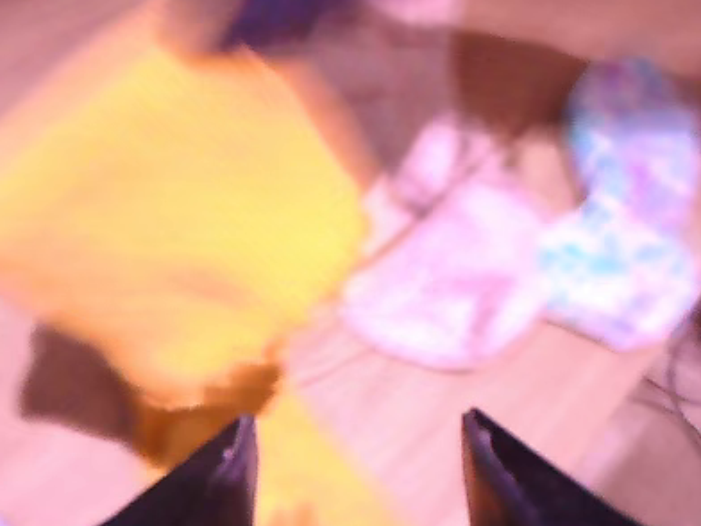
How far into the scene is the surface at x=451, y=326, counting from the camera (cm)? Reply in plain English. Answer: The distance between the lens and the surface at x=451, y=326 is 38.1 cm.
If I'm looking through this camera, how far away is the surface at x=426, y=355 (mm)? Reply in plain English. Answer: Looking through the camera, the surface at x=426, y=355 is about 381 mm away.
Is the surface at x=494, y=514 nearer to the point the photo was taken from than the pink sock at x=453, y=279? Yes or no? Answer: Yes
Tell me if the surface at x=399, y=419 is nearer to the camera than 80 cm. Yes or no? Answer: Yes
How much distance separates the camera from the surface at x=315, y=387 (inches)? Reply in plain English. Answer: The camera sees the surface at x=315, y=387 at a depth of 14.6 in.
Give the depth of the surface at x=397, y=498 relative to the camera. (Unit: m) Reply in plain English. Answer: The estimated depth of the surface at x=397, y=498 from the camera is 0.348 m.
